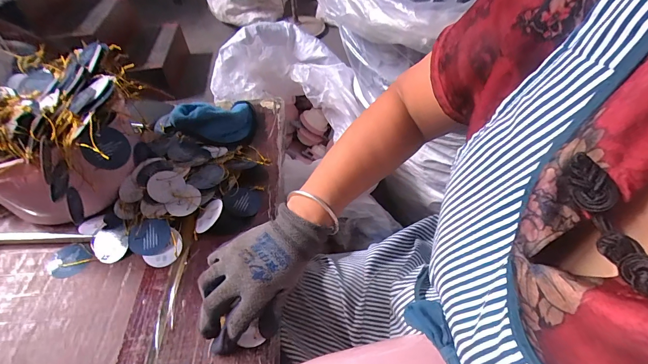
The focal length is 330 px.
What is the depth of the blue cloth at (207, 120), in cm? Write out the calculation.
Endpoints: (170, 125), (256, 123)
Actual span ~ 15.5 cm
Span in pixels = sqrt((256 - 170)**2 + (125 - 123)**2) = 86 px
Distance = focal length * actual span / span in pixels = 330 * 15.5 / 86 = 59.5 cm
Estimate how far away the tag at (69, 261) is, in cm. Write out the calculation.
Endpoints: (48, 271), (90, 248)
Actual span ~ 6.4 cm
Span in pixels = sqrt((90 - 48)**2 + (271 - 248)**2) = 48 px
Distance = focal length * actual span / span in pixels = 330 * 6.4 / 48 = 44.0 cm
